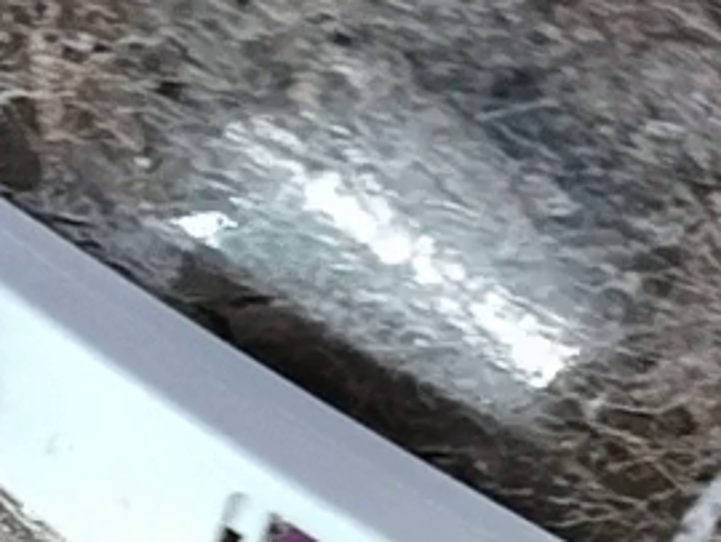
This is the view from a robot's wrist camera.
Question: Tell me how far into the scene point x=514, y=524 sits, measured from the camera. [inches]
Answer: 4.4in or so.

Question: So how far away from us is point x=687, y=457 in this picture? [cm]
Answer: Around 10.6cm.

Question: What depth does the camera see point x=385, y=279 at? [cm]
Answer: 11.8cm or so.

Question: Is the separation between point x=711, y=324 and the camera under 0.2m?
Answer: Yes.

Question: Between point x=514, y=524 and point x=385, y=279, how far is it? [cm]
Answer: Straight line: 3.6cm.

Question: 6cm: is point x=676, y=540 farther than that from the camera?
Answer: Yes.

